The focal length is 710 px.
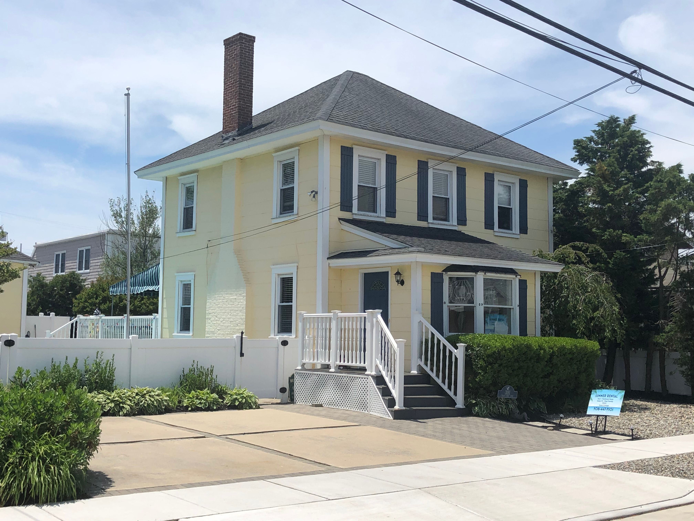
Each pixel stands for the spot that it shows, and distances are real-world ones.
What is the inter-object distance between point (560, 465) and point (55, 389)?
25.0 ft

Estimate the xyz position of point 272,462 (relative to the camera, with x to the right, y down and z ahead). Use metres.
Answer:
(-0.96, 2.61, 9.26)

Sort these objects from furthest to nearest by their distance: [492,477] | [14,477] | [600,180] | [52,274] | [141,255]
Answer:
[52,274] > [141,255] > [600,180] > [492,477] > [14,477]

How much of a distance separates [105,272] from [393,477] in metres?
30.1

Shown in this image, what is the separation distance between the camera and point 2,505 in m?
6.70

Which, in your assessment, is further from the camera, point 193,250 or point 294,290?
point 193,250

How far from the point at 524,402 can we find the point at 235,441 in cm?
681

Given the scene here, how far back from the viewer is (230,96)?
20.8m

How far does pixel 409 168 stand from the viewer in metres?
18.6

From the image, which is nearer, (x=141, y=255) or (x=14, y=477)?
(x=14, y=477)

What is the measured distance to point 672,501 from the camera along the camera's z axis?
8.00 meters

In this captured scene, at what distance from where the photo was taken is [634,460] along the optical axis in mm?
10352

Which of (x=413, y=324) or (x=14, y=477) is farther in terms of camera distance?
(x=413, y=324)

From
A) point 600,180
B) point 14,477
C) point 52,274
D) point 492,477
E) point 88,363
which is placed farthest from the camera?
point 52,274

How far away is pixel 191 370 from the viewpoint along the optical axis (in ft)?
49.3

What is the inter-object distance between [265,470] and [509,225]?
13.7 meters

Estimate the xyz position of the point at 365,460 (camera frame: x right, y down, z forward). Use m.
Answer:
(0.25, 2.71, 9.71)

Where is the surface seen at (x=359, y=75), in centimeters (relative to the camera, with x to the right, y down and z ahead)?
(38, -566, 2183)

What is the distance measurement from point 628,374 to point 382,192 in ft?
29.8

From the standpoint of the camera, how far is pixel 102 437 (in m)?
10.4

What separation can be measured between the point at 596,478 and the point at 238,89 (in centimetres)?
1519

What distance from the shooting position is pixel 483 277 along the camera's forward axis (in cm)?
1638

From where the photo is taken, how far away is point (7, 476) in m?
6.73
